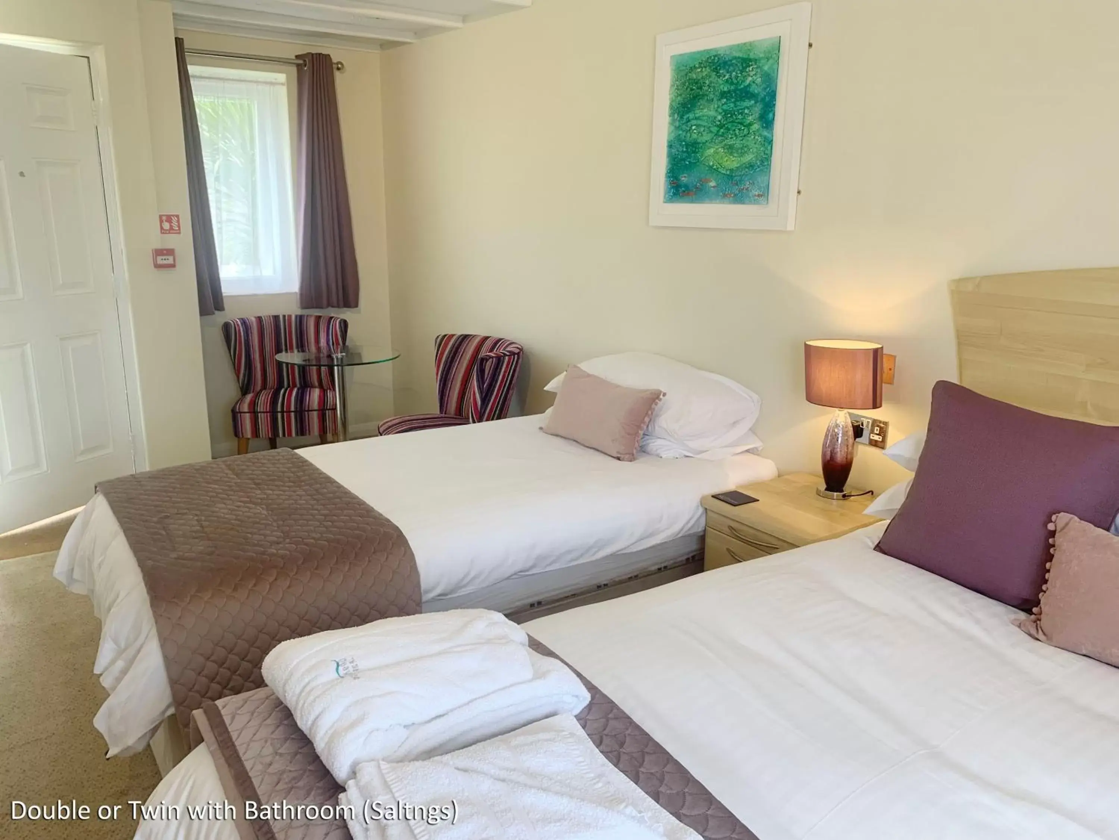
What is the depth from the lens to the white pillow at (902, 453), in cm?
239.6
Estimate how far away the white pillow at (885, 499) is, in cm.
241.2
